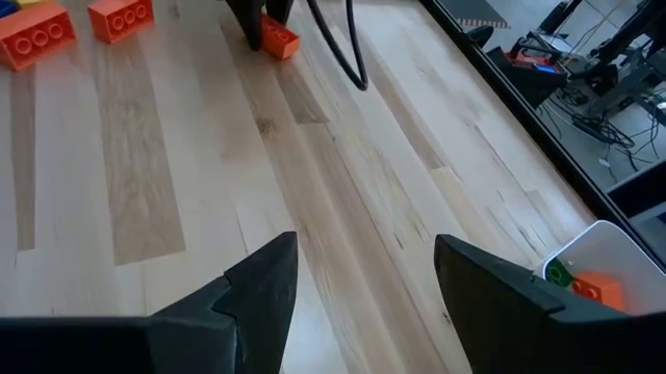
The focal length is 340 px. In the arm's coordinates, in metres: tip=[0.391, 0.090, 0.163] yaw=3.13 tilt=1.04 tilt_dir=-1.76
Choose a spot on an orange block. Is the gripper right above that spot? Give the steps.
Orange block: pixel (35, 30)
Going straight down, the gripper lands at: (286, 355)
Offset right in the image ≈ -0.251 m
Offset up in the image ≈ 0.238 m
Image right, in the arm's axes = (cos(yaw), sin(yaw)) = (cos(3.13), sin(3.13)) = (-1.000, 0.012)
Image up, in the arm's axes = (-sin(yaw), cos(yaw)) = (-0.012, -1.000)
Move = offset right × image right + offset up × image up = -0.251 × (-1.000, 0.012) + 0.238 × (-0.012, -1.000) = (0.248, -0.241) m
Target = tip + move = (0.391, 0.090) + (0.248, -0.241) = (0.639, -0.151) m
Distance to move = √(0.248² + (-0.241)²) = 0.346 m
Lined up (within 0.02 m)? 0.346 ≥ 0.02, so no
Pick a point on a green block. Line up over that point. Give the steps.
Green block: pixel (558, 275)
Going straight down, the gripper lands at: (286, 355)
Offset right in the image ≈ 0.257 m
Offset up in the image ≈ 0.082 m
Image right, in the arm's axes = (cos(yaw), sin(yaw)) = (cos(3.13), sin(3.13)) = (-1.000, 0.012)
Image up, in the arm's axes = (-sin(yaw), cos(yaw)) = (-0.012, -1.000)
Move = offset right × image right + offset up × image up = 0.257 × (-1.000, 0.012) + 0.082 × (-0.012, -1.000) = (-0.258, -0.079) m
Target = tip + move = (0.391, 0.090) + (-0.258, -0.079) = (0.133, 0.011) m
Distance to move = √((-0.258)² + (-0.079)²) = 0.270 m
Lined up before moving (within 0.02 m)? 0.270 ≥ 0.02, so no
